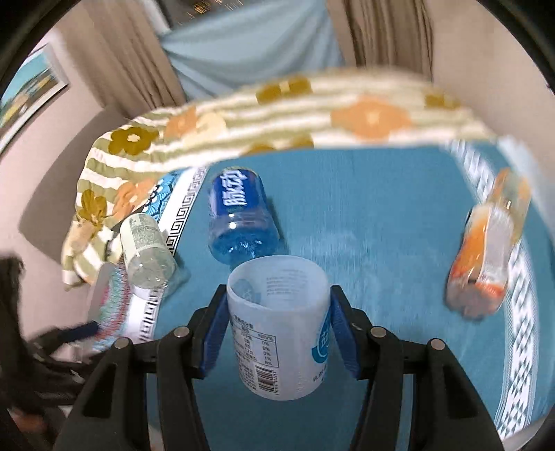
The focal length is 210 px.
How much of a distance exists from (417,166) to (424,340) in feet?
0.693

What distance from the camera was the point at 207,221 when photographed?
10.74 inches

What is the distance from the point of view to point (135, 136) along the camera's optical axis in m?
0.916

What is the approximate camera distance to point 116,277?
0.869 feet

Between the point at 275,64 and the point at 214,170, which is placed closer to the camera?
the point at 214,170

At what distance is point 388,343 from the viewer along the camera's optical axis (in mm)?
64

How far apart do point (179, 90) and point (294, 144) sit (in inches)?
47.60

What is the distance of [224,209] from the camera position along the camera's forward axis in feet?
0.610

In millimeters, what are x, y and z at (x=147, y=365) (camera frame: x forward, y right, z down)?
(59, -49, 49)

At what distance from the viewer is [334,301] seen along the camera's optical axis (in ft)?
0.325

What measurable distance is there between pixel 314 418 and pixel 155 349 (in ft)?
0.480

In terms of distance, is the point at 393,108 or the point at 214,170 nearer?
the point at 214,170

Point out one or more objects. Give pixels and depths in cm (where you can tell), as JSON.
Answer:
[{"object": "blue-circle label", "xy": [322, 345], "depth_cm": 9.6}, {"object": "orange-labelled bottle", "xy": [486, 246]}]

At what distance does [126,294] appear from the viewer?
9.90 inches

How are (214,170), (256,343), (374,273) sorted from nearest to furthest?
1. (256,343)
2. (374,273)
3. (214,170)

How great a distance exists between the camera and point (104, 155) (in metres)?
0.799

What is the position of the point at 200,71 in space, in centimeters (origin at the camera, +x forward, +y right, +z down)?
(107.8, -53.8, -115.1)

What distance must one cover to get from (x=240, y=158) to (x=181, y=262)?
19.1cm
